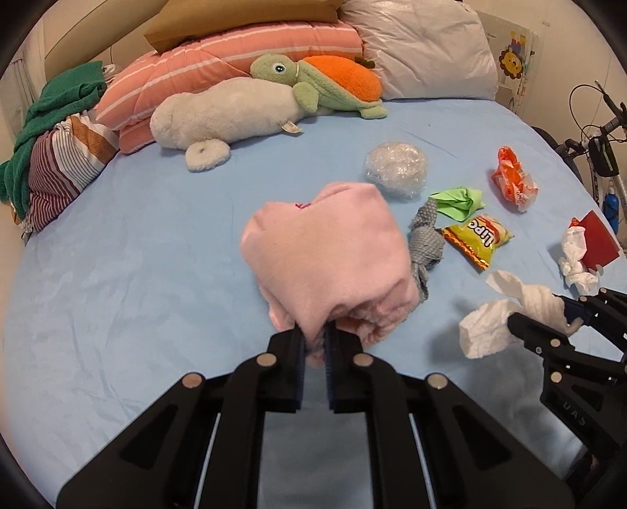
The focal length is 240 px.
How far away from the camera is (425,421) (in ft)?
0.180

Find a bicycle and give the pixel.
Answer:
(600, 145)

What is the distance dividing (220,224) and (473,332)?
0.276 m

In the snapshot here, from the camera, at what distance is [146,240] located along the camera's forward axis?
0.892ft

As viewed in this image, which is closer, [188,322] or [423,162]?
[188,322]

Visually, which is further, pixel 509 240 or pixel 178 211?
pixel 178 211

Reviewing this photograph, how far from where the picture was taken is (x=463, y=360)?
174 millimetres

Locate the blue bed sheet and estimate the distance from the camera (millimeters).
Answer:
[129,274], 245 millimeters

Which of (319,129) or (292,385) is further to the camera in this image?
(319,129)

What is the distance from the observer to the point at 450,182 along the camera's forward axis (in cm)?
29.0

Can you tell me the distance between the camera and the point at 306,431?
0.155 m

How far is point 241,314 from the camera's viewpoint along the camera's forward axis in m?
0.213

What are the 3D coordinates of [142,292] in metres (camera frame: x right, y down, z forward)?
(-0.206, 0.045, 0.230)

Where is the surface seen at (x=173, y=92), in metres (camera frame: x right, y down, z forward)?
(-0.280, -0.320, 0.332)

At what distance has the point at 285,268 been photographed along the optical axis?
112 mm

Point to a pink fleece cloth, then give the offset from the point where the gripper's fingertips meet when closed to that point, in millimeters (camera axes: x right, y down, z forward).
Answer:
(329, 255), offset (7, -34, -24)

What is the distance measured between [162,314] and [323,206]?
21.2 centimetres

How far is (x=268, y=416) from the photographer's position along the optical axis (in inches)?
6.40

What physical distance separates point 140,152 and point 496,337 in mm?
690

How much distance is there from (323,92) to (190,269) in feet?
1.149
